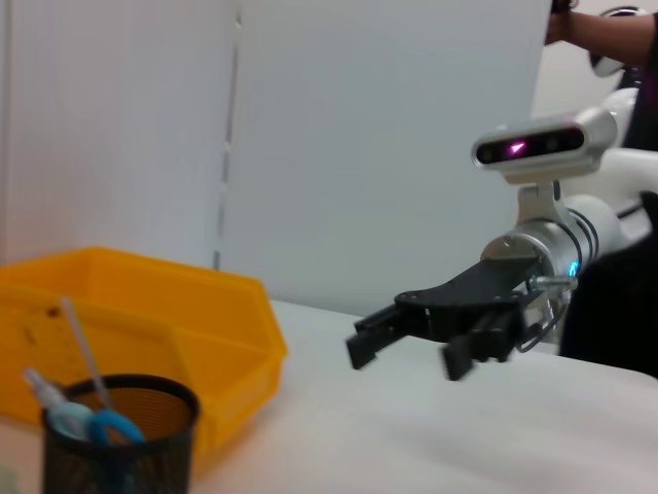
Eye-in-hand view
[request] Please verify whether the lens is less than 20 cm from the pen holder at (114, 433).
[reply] No
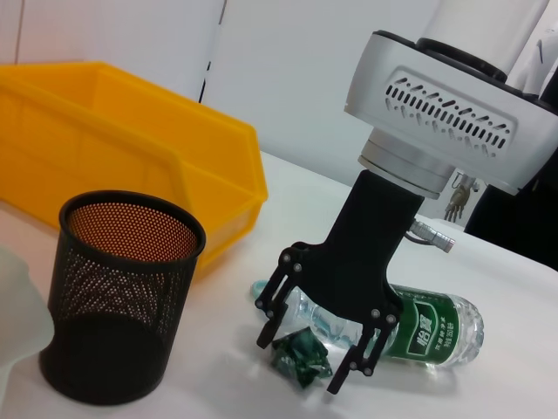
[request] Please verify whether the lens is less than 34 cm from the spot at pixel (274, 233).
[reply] No
